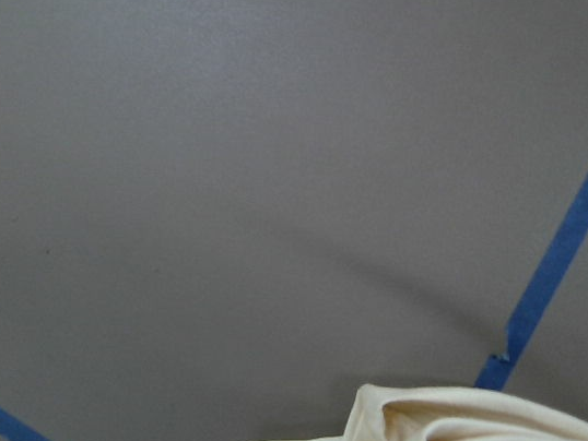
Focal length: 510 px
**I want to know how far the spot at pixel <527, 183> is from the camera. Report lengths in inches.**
Maybe 7.6 inches.

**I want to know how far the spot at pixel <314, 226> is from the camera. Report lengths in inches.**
Maybe 8.1 inches.

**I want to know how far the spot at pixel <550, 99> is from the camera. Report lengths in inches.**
Maybe 7.7 inches.

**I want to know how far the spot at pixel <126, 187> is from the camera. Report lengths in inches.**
Maybe 8.6 inches.

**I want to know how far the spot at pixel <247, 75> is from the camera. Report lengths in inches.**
Maybe 8.3 inches.

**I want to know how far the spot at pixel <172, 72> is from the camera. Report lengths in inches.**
Maybe 8.6 inches.

